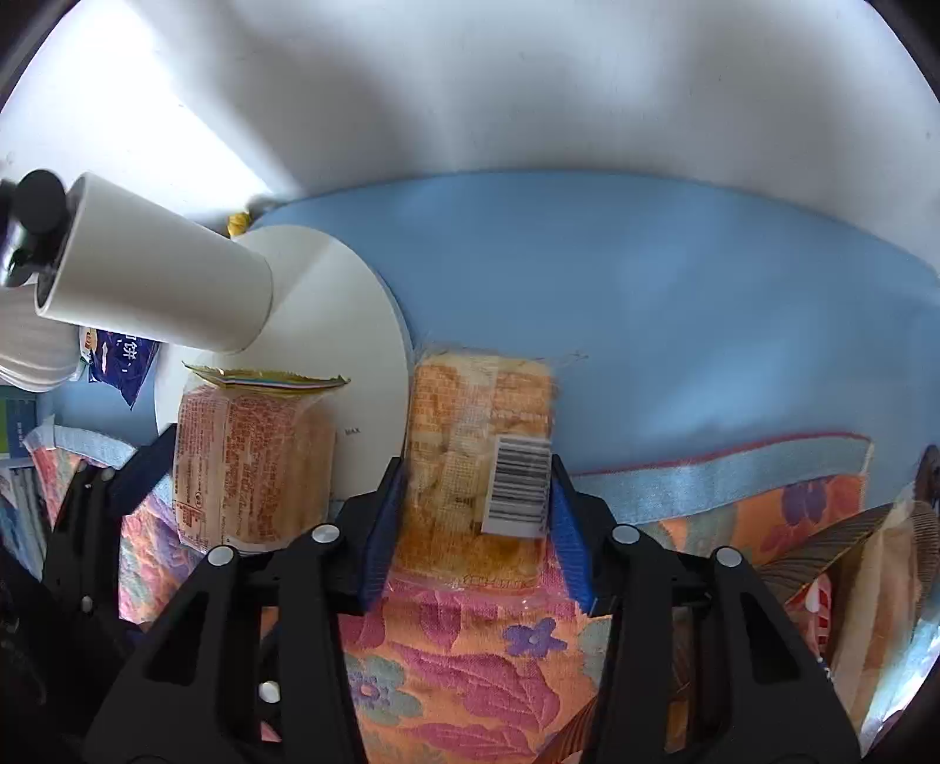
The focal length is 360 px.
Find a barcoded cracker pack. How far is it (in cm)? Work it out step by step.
Position in the image: (477, 455)
Edge pixels: (409, 465), (549, 479)
Size in pixels = sqrt((549 - 409)^2 + (479 - 465)^2) = 141 px
Real size ≈ 4.3 cm
Depth = focal length * real size / size in pixels = 360 * 4.3 / 141 = 11.0 cm
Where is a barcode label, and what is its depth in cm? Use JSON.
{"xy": [517, 499], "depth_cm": 10.2}
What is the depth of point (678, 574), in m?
0.065
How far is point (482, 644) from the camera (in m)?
0.125
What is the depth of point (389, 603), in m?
0.124
